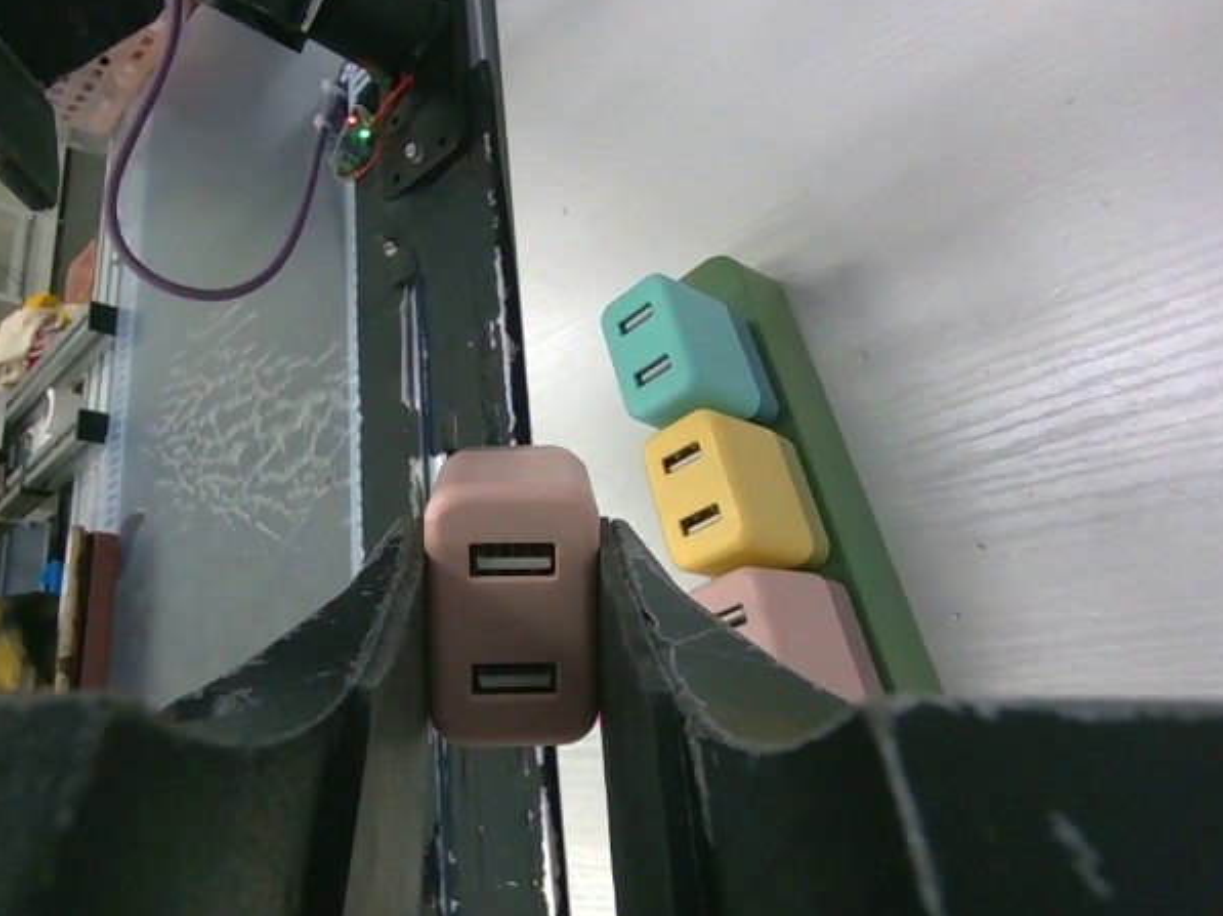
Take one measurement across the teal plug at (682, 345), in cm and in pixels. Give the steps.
Real span ~ 4.0 cm
Edges: (660, 275), (702, 408)
Apparent span = sqrt((702 - 660)**2 + (408 - 275)**2) = 139 px
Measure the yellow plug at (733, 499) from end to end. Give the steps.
Real span ~ 4.2 cm
Edges: (704, 410), (755, 566)
Apparent span = sqrt((755 - 704)**2 + (566 - 410)**2) = 164 px
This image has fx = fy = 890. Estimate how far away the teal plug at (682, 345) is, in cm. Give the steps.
Depth = focal length * real span / apparent span = 890 * 4.0 / 139 = 25.6 cm
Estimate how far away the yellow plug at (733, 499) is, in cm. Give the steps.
Depth = focal length * real span / apparent span = 890 * 4.2 / 164 = 22.8 cm
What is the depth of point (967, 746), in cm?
3.3
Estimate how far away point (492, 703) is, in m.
0.128
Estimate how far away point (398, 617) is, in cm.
9.9
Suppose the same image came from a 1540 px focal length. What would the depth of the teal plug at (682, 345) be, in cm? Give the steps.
Depth = focal length * real span / apparent span = 1540 * 4.0 / 139 = 44.3 cm
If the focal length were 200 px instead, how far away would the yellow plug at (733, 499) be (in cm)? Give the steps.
Depth = focal length * real span / apparent span = 200 * 4.2 / 164 = 5.1 cm
